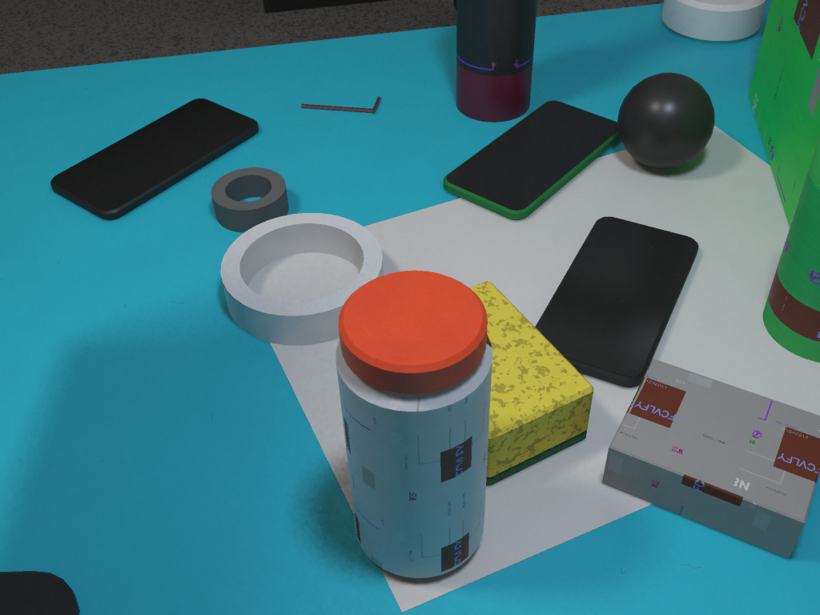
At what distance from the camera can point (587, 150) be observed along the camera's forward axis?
0.67 meters

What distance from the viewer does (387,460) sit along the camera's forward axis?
358 millimetres

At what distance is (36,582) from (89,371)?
14.3 centimetres

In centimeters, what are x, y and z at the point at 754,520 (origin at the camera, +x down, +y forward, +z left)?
(9.8, 41.6, -15.8)

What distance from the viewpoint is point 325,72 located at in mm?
784

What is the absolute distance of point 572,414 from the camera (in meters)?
0.45

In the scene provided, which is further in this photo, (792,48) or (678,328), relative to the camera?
(792,48)

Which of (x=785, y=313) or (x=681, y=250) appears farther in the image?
(x=681, y=250)

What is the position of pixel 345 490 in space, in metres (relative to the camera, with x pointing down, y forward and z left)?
(0.092, 0.457, 0.033)

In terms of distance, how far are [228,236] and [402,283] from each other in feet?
0.94

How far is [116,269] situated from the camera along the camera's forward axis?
59.3 cm

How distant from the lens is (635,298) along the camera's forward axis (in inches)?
21.48

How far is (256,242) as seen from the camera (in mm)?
573

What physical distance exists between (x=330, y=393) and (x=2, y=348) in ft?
0.67

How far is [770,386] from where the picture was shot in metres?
0.50

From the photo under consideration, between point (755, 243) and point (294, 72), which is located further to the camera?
point (294, 72)

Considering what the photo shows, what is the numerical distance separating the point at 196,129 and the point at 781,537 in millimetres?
506
